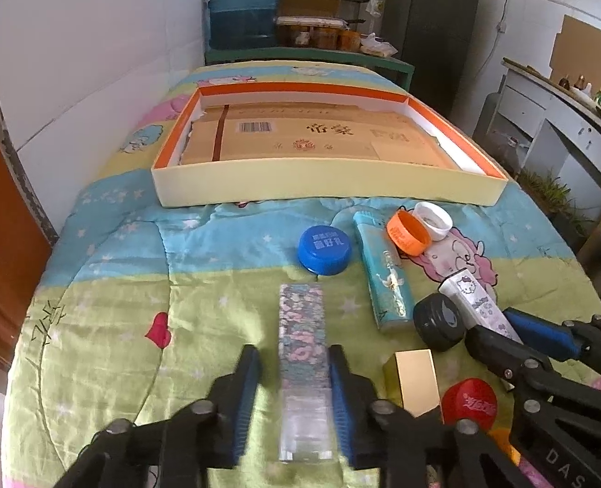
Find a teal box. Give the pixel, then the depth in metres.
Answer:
(382,272), 0.148 metres

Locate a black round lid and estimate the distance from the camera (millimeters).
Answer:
(440,322), 120 millimeters

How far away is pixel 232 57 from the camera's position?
2.792 ft

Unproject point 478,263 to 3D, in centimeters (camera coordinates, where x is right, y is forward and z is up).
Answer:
(12.7, 17.4, -1.0)

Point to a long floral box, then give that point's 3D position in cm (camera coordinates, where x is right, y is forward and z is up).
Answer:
(301, 327), at (0.1, 12.2, -3.7)

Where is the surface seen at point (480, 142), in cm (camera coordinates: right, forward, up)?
(109.7, 140.4, 66.4)

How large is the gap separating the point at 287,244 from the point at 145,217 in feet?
0.339

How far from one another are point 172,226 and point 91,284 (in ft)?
0.217

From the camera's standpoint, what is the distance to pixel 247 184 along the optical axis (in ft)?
0.605

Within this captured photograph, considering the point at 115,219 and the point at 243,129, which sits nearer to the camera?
the point at 115,219

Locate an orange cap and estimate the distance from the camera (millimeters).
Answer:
[407,233], 160 millimeters

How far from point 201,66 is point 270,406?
3.267 feet

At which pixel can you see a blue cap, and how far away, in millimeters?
[324, 249], 153 millimeters

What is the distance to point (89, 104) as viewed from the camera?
206mm

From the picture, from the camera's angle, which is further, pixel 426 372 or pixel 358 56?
pixel 358 56

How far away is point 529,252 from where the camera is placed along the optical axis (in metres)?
0.194

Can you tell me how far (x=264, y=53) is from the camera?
85.9 cm

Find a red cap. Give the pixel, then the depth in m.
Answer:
(470, 403), 0.096 m

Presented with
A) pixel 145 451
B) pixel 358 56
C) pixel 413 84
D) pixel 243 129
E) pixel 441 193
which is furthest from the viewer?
pixel 413 84

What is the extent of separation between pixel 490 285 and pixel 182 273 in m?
0.197

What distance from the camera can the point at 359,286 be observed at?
15.3 centimetres

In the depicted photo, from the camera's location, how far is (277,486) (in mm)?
80

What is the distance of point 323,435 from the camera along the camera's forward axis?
0.294 feet
